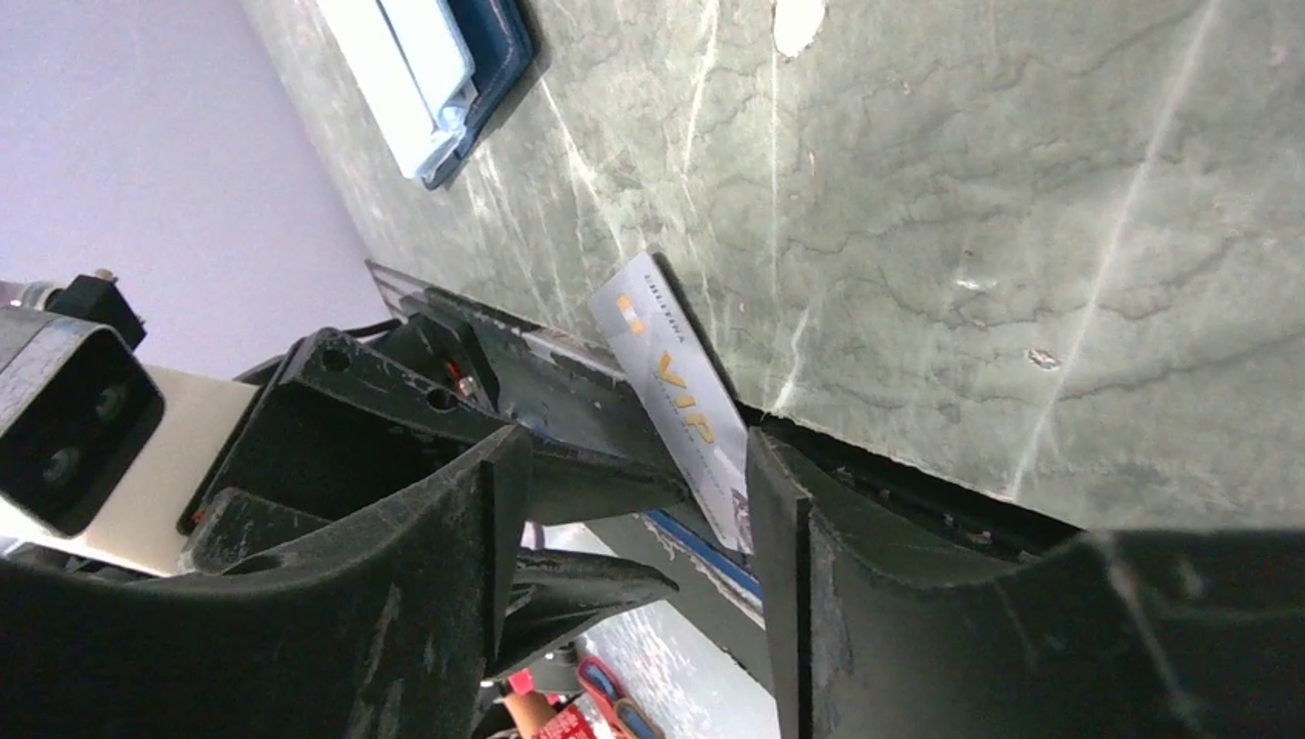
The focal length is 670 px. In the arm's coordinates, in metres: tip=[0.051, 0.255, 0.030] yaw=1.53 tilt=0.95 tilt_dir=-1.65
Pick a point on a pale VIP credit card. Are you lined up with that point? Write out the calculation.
Pale VIP credit card: at (645, 327)
Where the gripper would land if it went straight down: (722, 401)
Offset right in the image ≈ -0.032 m
Offset up in the image ≈ -0.001 m
Image right, in the arm's axes = (cos(yaw), sin(yaw)) = (cos(1.53), sin(1.53)) = (0.041, 0.999)
Image up, in the arm's axes = (-sin(yaw), cos(yaw)) = (-0.999, 0.041)
Move = offset right · image right + offset up · image up = -0.032 · (0.041, 0.999) + (-0.001) · (-0.999, 0.041) = (0.000, -0.032) m
Goal = tip + move = (0.051, 0.255) + (0.000, -0.032) = (0.051, 0.223) m
Distance to move = √(0.000² + (-0.032)²) = 0.032 m
Lined up (within 0.02 m)? 0.032 ≥ 0.02, so no
